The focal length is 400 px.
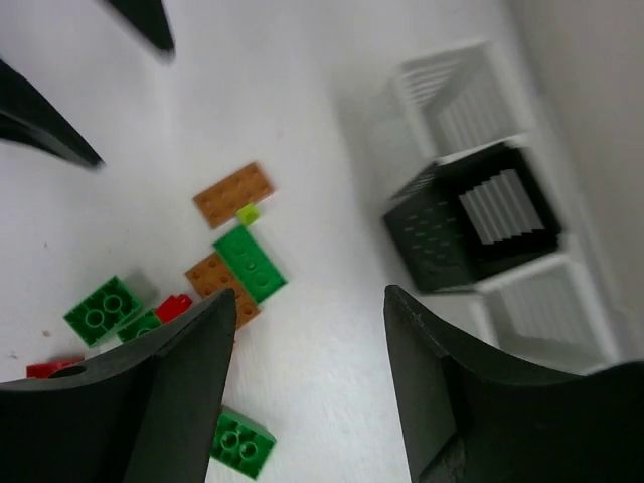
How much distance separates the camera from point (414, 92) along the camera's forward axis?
1.098 ft

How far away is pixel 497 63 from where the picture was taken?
28.9 cm

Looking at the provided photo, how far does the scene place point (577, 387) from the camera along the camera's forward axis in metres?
0.041

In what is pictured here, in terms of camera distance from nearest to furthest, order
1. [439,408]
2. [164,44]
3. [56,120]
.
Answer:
[439,408] → [56,120] → [164,44]

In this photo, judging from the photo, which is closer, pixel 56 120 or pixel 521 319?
pixel 56 120

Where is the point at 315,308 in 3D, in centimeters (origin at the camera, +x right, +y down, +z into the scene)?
(-0.7, 5.5, 34.4)

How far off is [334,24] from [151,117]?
20.0cm

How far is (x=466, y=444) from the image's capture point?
0.217 feet

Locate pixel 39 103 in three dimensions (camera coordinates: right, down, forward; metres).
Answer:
(-0.115, -0.057, 0.159)

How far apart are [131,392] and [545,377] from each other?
0.069m

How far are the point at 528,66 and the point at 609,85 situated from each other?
0.282ft

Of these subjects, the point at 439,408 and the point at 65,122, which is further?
the point at 65,122

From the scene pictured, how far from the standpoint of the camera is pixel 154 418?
77 millimetres

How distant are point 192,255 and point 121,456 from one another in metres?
0.281

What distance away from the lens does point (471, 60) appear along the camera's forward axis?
30.6 centimetres

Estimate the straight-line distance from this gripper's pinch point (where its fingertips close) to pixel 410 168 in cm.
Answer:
17.9

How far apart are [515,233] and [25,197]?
0.397 meters

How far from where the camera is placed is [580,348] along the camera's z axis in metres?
0.281

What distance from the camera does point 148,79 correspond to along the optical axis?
1.161ft

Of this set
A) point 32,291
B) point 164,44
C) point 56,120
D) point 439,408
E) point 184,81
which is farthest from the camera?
point 184,81

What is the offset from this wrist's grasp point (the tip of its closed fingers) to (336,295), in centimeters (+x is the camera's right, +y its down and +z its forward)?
(1.6, 2.5, 19.9)

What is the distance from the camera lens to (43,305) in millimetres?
310

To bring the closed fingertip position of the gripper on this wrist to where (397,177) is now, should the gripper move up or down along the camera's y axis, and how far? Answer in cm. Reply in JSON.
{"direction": "up", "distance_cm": 7.3}

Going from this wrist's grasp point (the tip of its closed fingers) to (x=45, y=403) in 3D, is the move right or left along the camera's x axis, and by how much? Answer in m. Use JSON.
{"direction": "left", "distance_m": 0.028}

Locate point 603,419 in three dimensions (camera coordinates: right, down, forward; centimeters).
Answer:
(2.7, 1.7, 3.8)

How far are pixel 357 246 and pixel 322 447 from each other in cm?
17.2

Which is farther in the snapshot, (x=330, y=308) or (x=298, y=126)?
(x=298, y=126)
